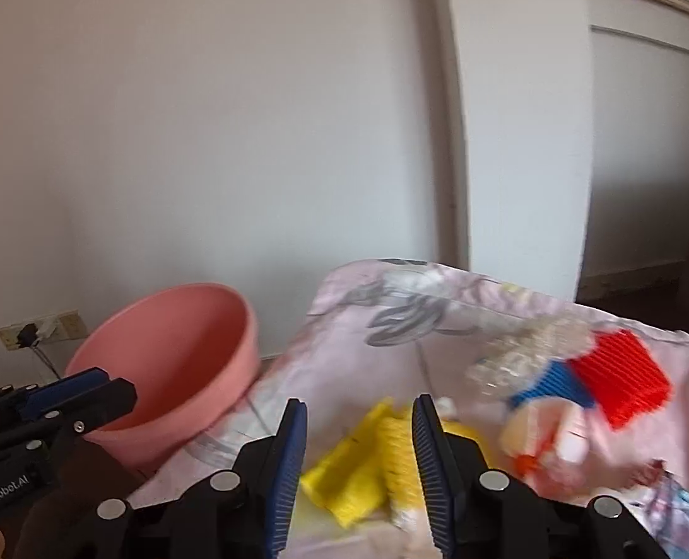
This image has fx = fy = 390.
how far between the yellow foam netting seen at x=356, y=472 and the point at x=631, y=405
Round it. Reply in plain English.
Answer:
Between the yellow foam netting seen at x=356, y=472 and the point at x=631, y=405, the distance is 19 cm.
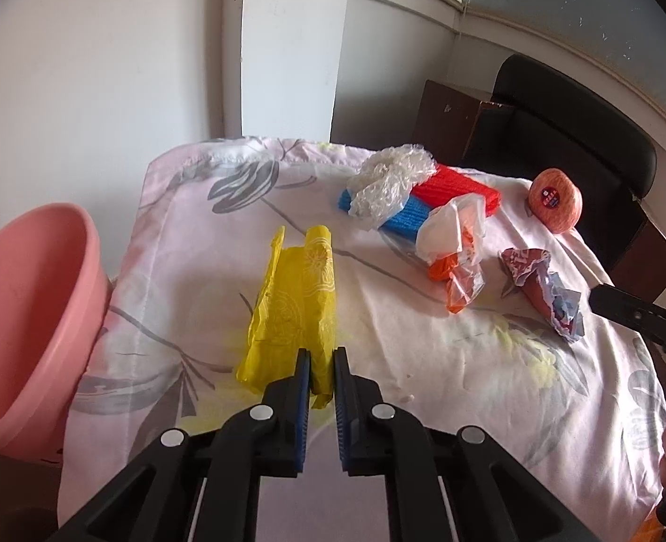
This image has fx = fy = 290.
how far between the flowery cloth seen at x=184, y=257 and the yellow plastic bag seen at x=294, y=314
Round it. Reply in plain English.
Answer:
Between the flowery cloth seen at x=184, y=257 and the yellow plastic bag seen at x=294, y=314, the distance is 11 cm.
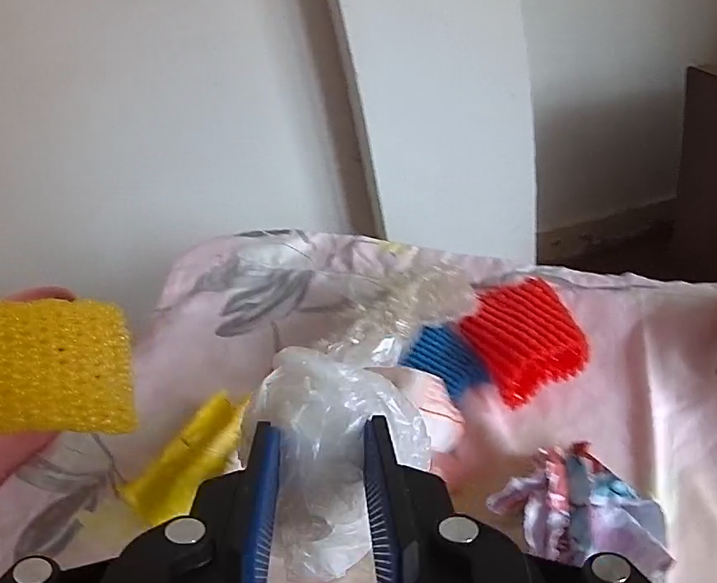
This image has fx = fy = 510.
how far between the point at x=524, y=226 and the point at x=428, y=1
Round it. Reply in plain English.
Answer:
Between the point at x=524, y=226 and the point at x=428, y=1, the distance is 41 cm.
